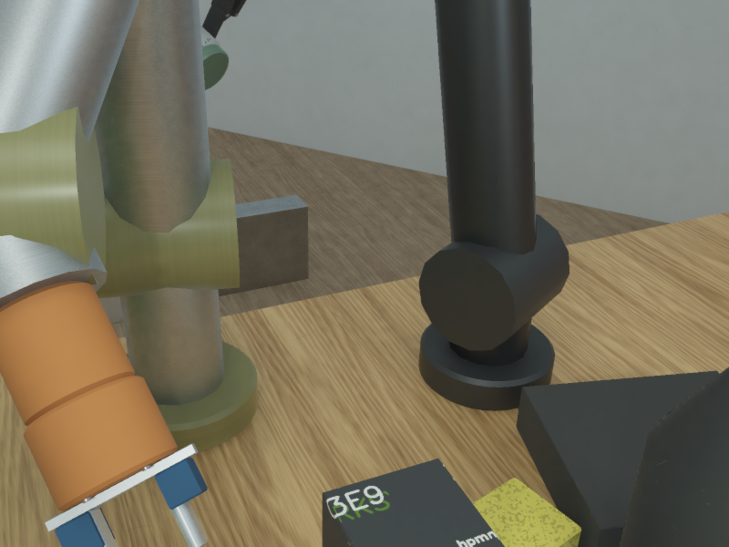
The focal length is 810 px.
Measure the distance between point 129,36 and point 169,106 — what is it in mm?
58

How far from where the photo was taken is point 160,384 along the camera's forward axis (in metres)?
0.696

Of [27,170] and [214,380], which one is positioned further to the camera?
[214,380]

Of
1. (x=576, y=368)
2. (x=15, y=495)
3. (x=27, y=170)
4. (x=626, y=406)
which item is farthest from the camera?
(x=576, y=368)

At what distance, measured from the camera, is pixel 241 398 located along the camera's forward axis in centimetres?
71.9

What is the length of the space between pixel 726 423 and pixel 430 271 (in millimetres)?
419

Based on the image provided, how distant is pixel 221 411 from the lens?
0.701 metres

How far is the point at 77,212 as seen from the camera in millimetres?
422

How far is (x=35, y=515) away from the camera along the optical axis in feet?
2.093

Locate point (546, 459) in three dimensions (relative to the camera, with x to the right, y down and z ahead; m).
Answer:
(0.152, 0.156, 0.672)

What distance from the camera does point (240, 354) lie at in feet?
2.549

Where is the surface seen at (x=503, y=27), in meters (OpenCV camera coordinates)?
(0.111, -0.196, 0.641)

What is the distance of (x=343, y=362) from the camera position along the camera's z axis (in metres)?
0.829

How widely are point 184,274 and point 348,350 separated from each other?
10.19 inches

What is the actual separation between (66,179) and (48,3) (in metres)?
0.091

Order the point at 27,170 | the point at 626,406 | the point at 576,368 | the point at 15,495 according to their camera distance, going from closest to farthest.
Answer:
the point at 27,170
the point at 15,495
the point at 626,406
the point at 576,368

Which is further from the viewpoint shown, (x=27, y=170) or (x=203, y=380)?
(x=203, y=380)

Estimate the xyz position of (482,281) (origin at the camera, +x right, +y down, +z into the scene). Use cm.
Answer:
(10.4, 0.7, 70.9)

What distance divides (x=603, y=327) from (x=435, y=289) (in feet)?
0.845

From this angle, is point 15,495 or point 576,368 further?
point 576,368

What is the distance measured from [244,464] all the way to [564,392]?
0.943ft

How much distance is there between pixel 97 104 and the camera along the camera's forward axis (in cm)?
46.3

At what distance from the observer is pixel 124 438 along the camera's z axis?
0.414m
